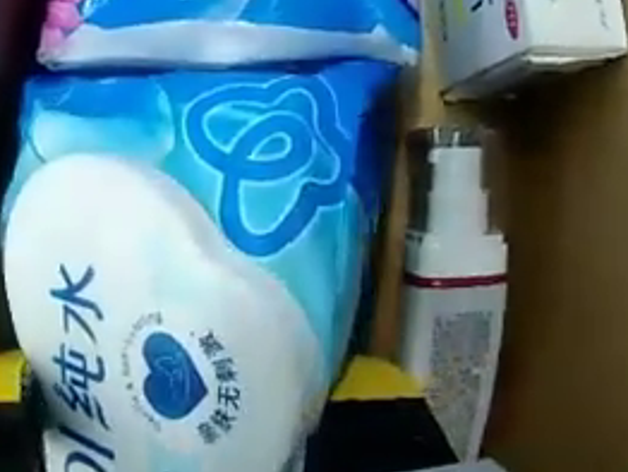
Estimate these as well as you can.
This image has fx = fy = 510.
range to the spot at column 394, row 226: 15.0 centimeters.
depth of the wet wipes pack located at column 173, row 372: 8.4 centimeters.
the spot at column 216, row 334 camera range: 8.1 centimeters.
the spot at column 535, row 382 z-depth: 14.3 centimeters.
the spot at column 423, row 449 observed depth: 7.8 centimeters.
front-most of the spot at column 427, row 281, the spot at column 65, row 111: The spot at column 65, row 111.
